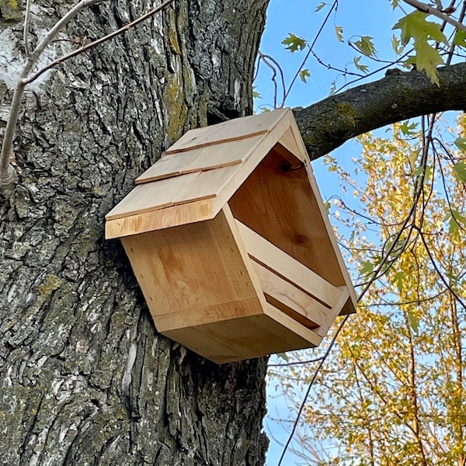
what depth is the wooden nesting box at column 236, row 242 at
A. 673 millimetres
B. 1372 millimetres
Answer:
B
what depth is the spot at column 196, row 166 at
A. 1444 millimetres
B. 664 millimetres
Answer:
A
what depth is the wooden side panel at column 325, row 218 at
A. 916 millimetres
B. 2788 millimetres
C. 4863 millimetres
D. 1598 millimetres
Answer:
D
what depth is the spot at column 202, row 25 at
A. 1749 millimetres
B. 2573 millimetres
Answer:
A
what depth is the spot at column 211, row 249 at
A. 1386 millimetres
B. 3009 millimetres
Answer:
A
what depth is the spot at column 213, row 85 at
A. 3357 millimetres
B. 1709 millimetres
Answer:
B
